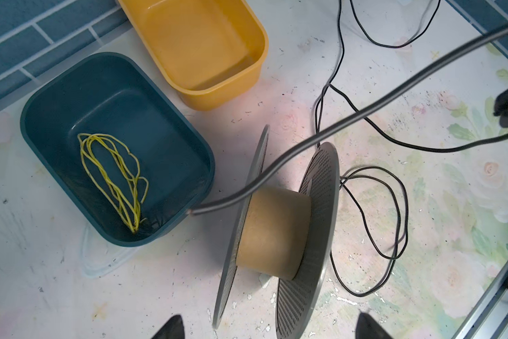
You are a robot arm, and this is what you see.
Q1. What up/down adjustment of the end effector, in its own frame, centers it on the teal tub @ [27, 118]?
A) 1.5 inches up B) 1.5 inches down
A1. A

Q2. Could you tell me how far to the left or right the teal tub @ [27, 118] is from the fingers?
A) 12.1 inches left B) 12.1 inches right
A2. A

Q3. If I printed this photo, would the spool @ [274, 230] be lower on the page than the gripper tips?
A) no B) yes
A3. A

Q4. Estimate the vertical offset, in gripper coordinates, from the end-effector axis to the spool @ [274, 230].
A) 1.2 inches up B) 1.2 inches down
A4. B

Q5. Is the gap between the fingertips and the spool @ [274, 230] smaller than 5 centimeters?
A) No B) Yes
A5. A

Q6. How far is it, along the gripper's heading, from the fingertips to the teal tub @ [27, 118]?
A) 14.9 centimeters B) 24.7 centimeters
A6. B

